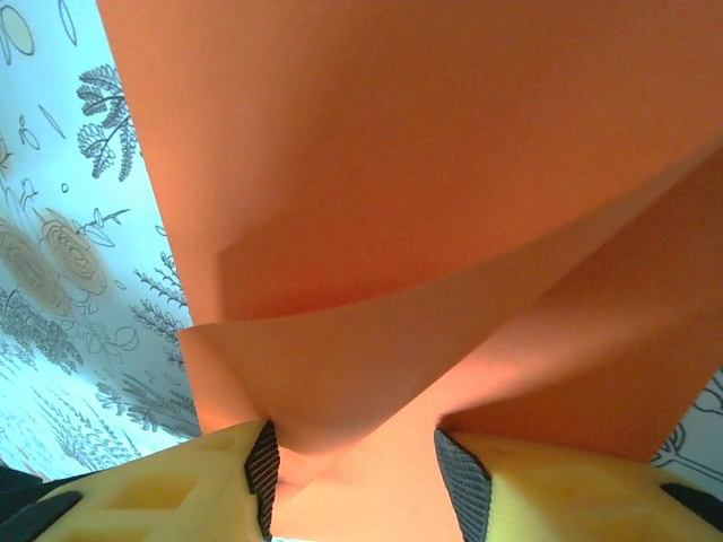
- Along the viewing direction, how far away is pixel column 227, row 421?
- 110 millimeters
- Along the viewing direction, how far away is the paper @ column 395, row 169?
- 63 millimeters
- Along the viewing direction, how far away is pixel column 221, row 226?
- 85 millimeters
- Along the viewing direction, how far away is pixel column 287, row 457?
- 108 millimeters
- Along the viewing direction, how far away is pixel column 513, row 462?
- 69 millimeters
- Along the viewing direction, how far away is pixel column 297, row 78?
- 63 millimeters
